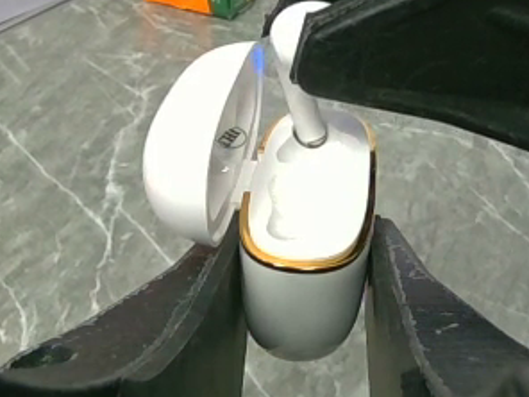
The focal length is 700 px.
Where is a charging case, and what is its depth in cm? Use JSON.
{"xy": [304, 199], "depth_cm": 12.3}
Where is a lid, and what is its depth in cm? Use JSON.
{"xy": [206, 126], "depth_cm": 11.6}
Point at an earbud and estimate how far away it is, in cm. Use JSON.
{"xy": [304, 113], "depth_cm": 13.2}
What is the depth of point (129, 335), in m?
0.084
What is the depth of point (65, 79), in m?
0.674
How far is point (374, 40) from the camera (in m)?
0.123
